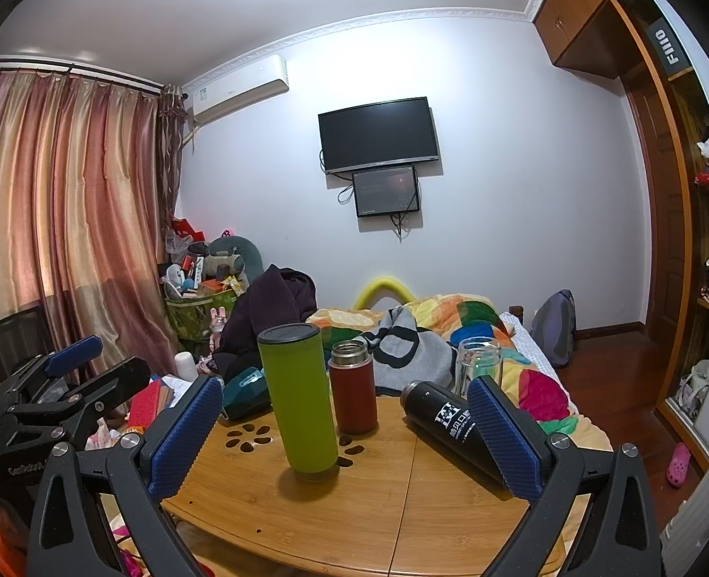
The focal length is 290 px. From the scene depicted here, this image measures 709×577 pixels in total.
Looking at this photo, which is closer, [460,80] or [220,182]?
[460,80]

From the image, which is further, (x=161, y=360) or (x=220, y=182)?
(x=220, y=182)

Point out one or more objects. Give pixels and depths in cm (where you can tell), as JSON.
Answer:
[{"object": "black bottle", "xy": [448, 422], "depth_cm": 30.6}, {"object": "glass jar", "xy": [479, 366]}, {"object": "red flask", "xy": [352, 386], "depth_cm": 36.8}]

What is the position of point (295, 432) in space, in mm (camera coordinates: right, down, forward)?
(-61, 152, 277)

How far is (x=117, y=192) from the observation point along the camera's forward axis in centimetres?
150.7

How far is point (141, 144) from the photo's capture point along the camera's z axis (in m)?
1.678

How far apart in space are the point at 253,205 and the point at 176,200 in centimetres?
80.8

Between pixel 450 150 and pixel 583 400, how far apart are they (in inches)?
66.23

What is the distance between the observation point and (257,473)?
11.82 inches

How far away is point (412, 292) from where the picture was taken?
1.948m

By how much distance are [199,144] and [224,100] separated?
1.593 feet

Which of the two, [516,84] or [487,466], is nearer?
[487,466]

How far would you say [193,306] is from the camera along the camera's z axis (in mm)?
1775

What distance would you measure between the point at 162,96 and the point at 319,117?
4.975 feet

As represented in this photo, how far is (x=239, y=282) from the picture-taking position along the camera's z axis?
6.301 feet

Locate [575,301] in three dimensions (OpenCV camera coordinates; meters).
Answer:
(1.611, 0.082, 1.673)

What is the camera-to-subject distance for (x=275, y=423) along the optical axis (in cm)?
42.0

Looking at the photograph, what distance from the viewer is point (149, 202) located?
1827mm
